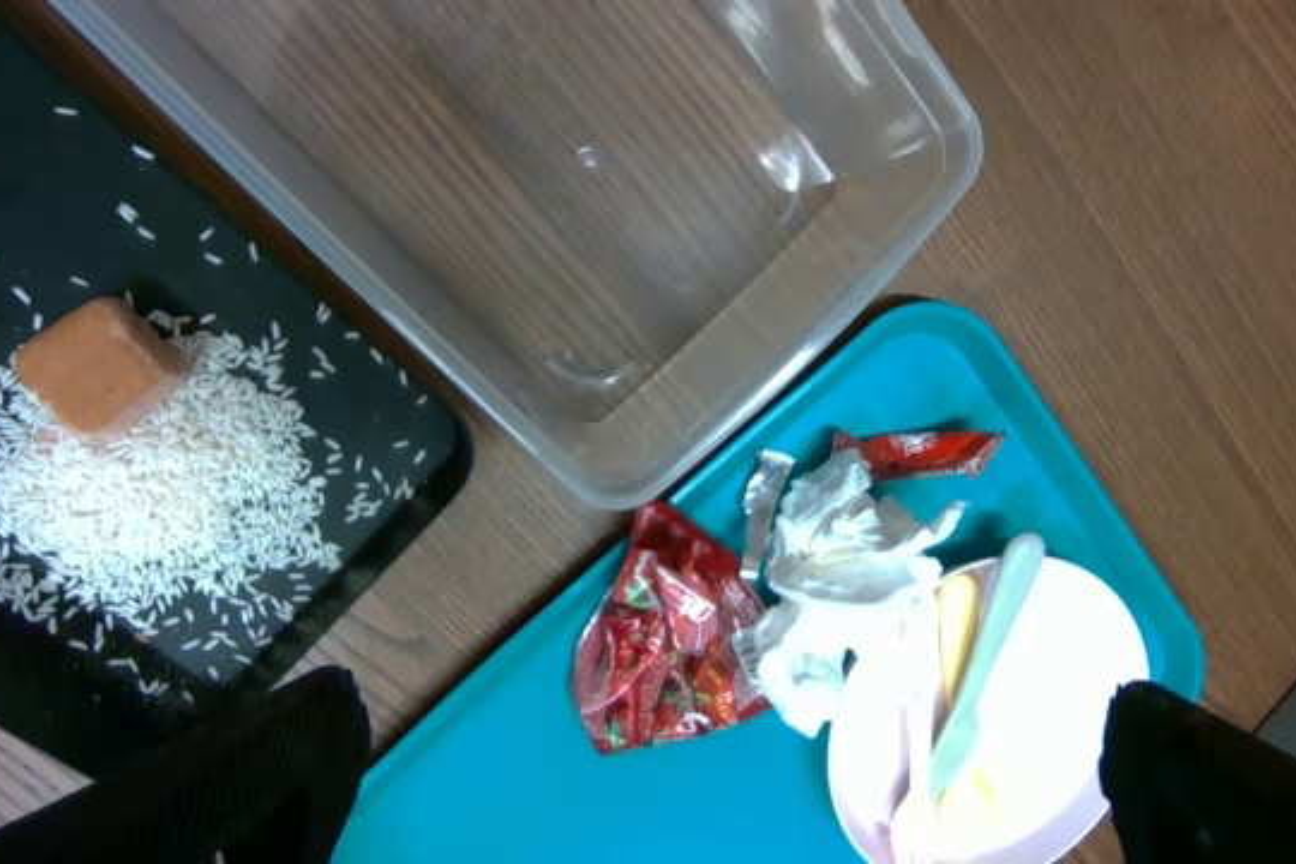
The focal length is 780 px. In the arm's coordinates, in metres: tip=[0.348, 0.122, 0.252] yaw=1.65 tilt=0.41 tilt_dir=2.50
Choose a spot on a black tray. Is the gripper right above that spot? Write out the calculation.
Black tray: pixel (54, 164)
Going straight down, the gripper lands at: (591, 458)
Gap right in the image ≈ -0.181 m
Gap up in the image ≈ 0.100 m
Image right, in the arm's axes = (cos(yaw), sin(yaw)) = (cos(1.65), sin(1.65)) = (-0.079, 0.997)
Image up, in the arm's axes = (-sin(yaw), cos(yaw)) = (-0.997, -0.079)
Move = gap right × image right + gap up × image up = -0.181 × (-0.079, 0.997) + 0.100 × (-0.997, -0.079) = (-0.085, -0.188) m
Target = tip + move = (0.348, 0.122) + (-0.085, -0.188) = (0.263, -0.066) m
Distance to move = √((-0.085)² + (-0.188)²) = 0.206 m
Lined up (within 0.02 m)? 0.206 ≥ 0.02, so no
